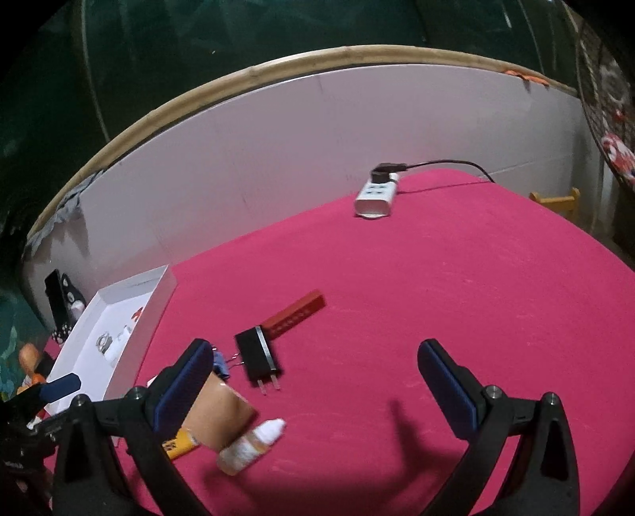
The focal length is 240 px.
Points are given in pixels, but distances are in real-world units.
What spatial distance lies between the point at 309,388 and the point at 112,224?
0.495 m

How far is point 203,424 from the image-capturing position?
13.1cm

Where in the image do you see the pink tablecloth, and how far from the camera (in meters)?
(456, 286), 0.215 meters

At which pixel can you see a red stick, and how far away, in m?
(295, 317), 0.236 m

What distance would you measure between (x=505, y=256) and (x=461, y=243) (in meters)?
0.060

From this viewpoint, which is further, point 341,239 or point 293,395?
point 341,239

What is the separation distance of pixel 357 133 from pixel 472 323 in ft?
1.250

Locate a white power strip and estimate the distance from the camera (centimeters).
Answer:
(377, 195), 36.0 centimeters

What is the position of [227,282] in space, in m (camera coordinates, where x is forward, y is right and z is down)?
(0.343, -0.129, 0.021)

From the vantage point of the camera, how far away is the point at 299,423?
0.158 metres

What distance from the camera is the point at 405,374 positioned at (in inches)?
6.55

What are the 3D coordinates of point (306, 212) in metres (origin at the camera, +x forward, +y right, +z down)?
(0.456, -0.017, -0.106)

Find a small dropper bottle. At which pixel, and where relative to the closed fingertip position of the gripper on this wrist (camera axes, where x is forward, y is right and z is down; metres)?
(249, 447), offset (0.003, -0.047, 0.088)

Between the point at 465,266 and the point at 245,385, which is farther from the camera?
the point at 465,266

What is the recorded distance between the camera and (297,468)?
0.129 metres

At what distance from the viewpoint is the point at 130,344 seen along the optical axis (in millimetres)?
233

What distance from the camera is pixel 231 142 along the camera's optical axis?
14.45 inches

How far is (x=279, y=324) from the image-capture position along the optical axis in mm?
230

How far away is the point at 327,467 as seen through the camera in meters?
0.125

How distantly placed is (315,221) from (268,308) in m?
0.195

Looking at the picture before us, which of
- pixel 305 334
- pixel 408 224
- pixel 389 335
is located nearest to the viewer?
pixel 389 335

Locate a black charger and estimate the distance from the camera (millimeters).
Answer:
[258, 355], 190 millimeters
